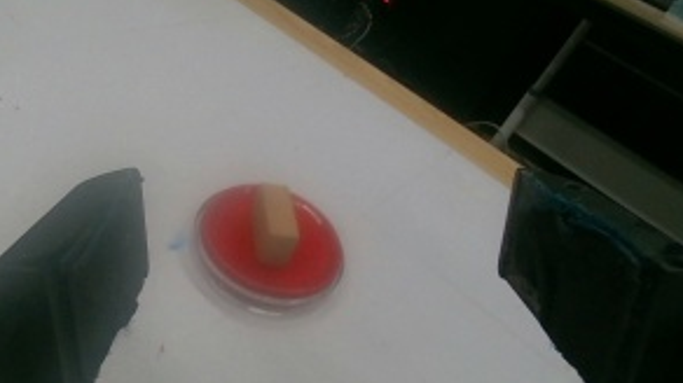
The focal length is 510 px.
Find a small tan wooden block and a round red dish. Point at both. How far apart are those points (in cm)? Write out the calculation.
Small tan wooden block: at (277, 225), depth ≈ 23.7 cm
Round red dish: at (284, 286), depth ≈ 24.0 cm
Gap in the image plane ≈ 2.9 cm
Depth gap = 24.0 - 23.7 = 0.3 cm
Distance = √(gap in the image plane² + depth gap²) = √(2.9² + 0.3²) = 2.9 cm
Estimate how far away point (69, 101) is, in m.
0.314
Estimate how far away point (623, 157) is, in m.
1.535
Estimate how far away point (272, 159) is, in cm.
33.9
